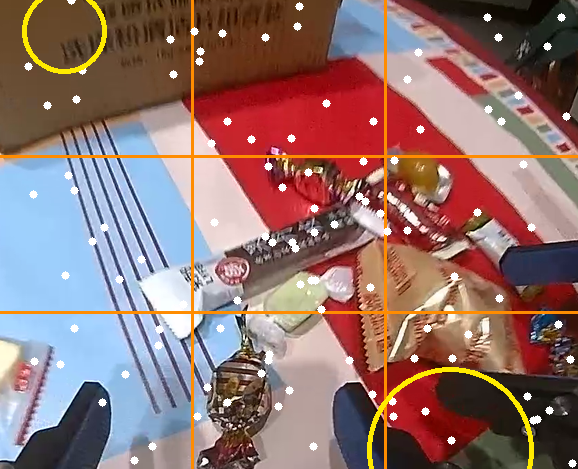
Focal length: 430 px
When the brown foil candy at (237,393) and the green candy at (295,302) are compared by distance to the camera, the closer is the brown foil candy.
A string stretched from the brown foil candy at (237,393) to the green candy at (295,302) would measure 4.7 cm.
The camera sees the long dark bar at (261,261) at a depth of 17.5 cm.
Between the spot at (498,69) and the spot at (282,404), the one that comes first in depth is the spot at (282,404).
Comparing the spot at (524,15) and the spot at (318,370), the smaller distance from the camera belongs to the spot at (318,370).
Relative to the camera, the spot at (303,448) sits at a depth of 14.4 cm.
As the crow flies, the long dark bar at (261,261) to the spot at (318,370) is 5.0 cm.
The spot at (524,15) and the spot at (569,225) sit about 376.2 cm from each other.
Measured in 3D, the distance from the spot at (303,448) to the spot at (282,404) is 1.9 cm.
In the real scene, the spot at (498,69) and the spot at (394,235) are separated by 29.4 cm, point to point.
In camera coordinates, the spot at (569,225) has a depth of 25.3 cm.
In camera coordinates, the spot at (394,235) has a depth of 20.9 cm.
